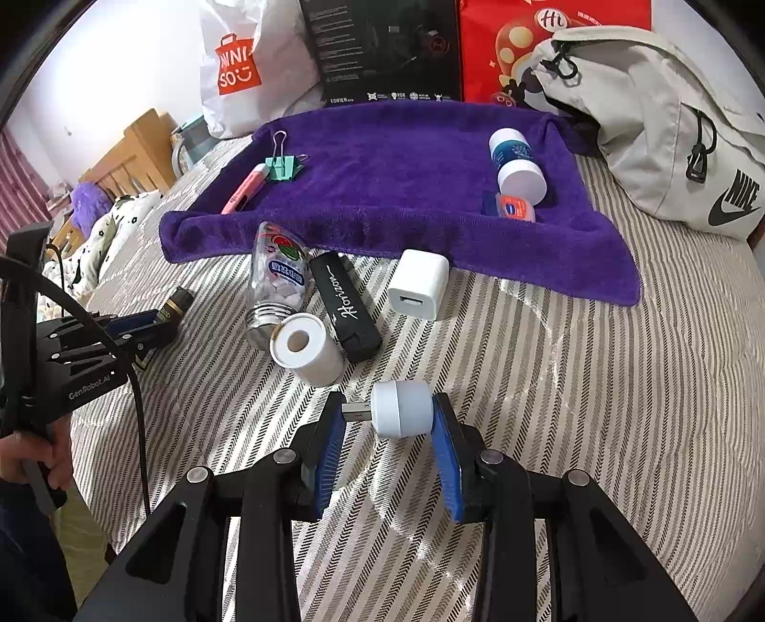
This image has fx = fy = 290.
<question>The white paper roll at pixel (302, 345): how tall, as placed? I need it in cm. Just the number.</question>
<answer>2.9</answer>
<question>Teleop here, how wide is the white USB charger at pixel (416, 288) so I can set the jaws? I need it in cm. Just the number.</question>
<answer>2.8</answer>
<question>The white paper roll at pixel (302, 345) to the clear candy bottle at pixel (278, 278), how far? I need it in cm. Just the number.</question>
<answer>4.7</answer>
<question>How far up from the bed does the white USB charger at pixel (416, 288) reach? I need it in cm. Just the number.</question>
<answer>2.4</answer>
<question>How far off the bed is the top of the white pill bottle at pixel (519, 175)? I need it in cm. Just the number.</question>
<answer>4.0</answer>
